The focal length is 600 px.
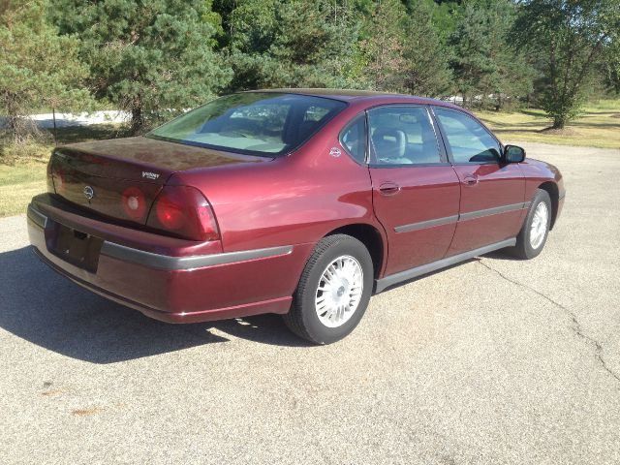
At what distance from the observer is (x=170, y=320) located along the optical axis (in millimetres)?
3117

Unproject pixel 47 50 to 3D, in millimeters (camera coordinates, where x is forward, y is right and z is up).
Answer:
(12047, -5272, 3655)

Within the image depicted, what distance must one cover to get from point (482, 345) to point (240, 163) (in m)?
2.00

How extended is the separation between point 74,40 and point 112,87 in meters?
2.11

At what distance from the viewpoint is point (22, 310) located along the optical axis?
4145 mm

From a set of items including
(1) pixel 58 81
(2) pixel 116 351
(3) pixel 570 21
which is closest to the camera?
(2) pixel 116 351

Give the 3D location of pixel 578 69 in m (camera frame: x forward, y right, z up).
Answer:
(29.06, 13.05, 7.92)

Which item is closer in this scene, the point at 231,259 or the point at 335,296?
the point at 231,259

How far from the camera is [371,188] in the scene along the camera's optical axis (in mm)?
3863

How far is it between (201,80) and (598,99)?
51.6 metres

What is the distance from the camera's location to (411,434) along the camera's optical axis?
2.90 metres

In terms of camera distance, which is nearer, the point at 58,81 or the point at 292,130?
the point at 292,130

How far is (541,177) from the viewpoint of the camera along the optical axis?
19.2ft

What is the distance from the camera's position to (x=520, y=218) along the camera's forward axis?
5648 mm

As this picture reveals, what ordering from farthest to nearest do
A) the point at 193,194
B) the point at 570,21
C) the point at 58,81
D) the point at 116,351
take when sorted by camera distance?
1. the point at 570,21
2. the point at 58,81
3. the point at 116,351
4. the point at 193,194

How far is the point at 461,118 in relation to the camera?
5051 millimetres

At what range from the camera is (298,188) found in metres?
3.42

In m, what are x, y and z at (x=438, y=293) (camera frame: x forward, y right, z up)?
(4.93, 1.06, -0.50)

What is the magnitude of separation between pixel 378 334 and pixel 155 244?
5.60 feet

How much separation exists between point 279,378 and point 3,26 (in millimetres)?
11563

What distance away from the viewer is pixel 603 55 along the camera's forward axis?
92.9ft

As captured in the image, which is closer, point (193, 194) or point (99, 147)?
point (193, 194)

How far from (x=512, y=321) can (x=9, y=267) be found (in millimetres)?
4101
